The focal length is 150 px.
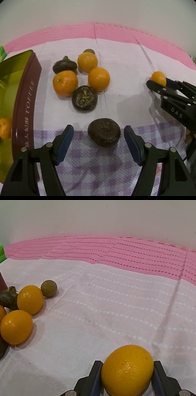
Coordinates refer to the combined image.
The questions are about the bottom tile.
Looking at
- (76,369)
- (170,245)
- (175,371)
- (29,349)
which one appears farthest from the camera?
(170,245)

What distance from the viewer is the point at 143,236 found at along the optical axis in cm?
33.2

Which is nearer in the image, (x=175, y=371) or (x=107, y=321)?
(x=175, y=371)

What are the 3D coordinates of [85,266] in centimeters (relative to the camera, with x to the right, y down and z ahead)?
(-2.3, -5.5, 26.3)

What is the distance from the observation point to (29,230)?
51.3cm

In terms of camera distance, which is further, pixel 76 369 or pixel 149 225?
pixel 149 225

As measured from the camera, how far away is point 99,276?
232 mm

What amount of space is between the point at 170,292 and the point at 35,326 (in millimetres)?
175

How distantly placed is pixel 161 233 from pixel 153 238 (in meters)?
0.022

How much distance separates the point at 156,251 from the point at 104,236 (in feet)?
0.494

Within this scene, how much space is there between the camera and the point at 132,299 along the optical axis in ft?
0.593

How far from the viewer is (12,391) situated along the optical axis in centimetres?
11.2

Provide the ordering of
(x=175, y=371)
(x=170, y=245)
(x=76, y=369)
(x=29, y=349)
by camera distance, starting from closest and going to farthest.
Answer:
(x=175, y=371)
(x=76, y=369)
(x=29, y=349)
(x=170, y=245)

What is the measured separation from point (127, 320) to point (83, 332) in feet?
0.156

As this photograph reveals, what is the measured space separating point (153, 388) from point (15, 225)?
0.708m

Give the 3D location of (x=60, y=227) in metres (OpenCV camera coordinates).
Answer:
(-0.128, -0.227, 0.438)

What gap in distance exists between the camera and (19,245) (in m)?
0.515

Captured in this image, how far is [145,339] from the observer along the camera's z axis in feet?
0.439

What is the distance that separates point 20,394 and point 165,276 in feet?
0.783

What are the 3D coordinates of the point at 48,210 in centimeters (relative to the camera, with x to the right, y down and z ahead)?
(-17.3, -28.8, 41.9)

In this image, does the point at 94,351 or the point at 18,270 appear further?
the point at 18,270

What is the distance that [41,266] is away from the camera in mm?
306

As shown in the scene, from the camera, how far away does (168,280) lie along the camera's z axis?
20.4 centimetres
